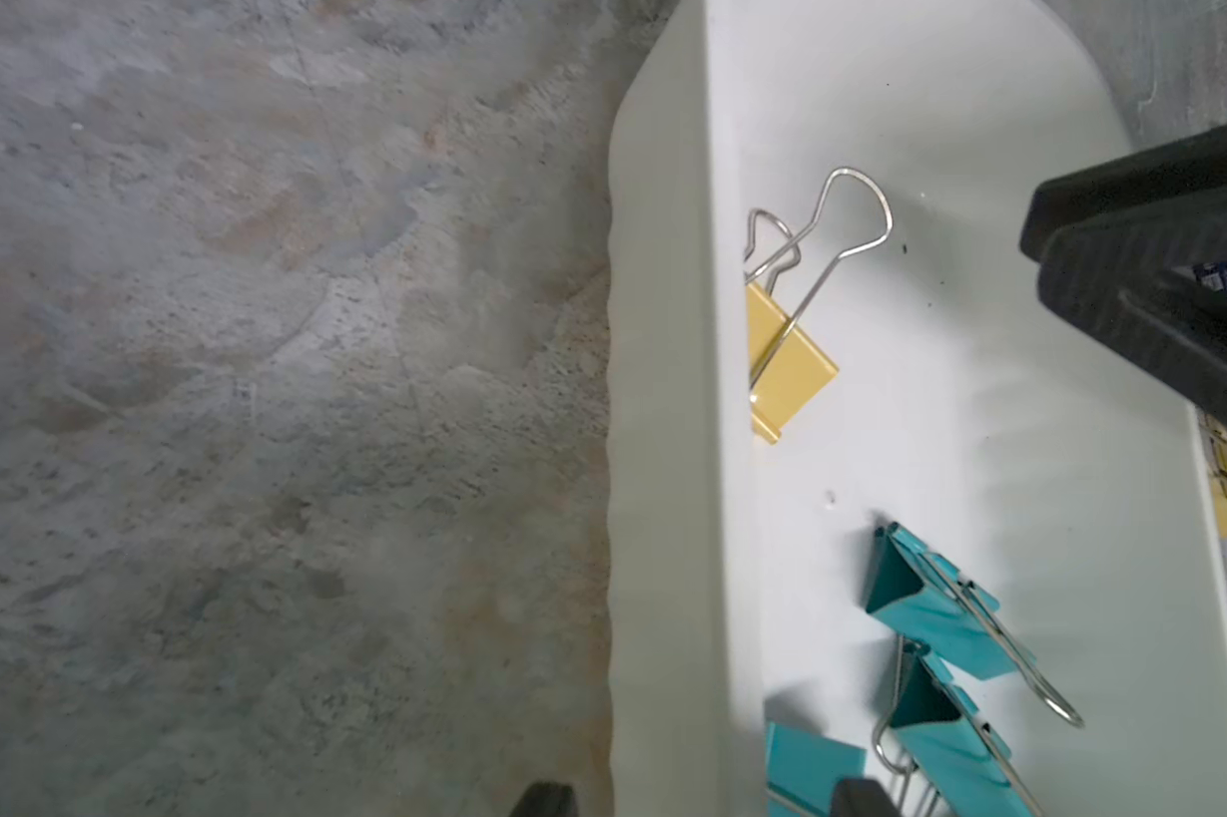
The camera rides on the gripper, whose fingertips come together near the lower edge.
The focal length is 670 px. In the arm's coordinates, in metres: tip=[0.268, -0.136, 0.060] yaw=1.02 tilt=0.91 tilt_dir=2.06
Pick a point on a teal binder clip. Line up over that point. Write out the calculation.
Teal binder clip: at (919, 599)
Spot straight below the gripper: (703, 814)
Error right in the picture ≈ 0.091 m
Error up in the picture ≈ 0.031 m
Picture right, in the arm's axes = (cos(yaw), sin(yaw)) = (cos(1.02), sin(1.02)) = (0.523, 0.852)
Picture up, in the arm's axes = (-sin(yaw), cos(yaw)) = (-0.852, 0.523)
Move = error right * picture right + error up * picture up = 0.091 * (0.523, 0.852) + 0.031 * (-0.852, 0.523) = (0.021, 0.094) m
Target = tip + move = (0.268, -0.136) + (0.021, 0.094) = (0.289, -0.042) m
Length of the move = sqrt(0.021^2 + 0.094^2) = 0.096 m
Already lined up (within 0.02 m)? 0.096 >= 0.02, so no
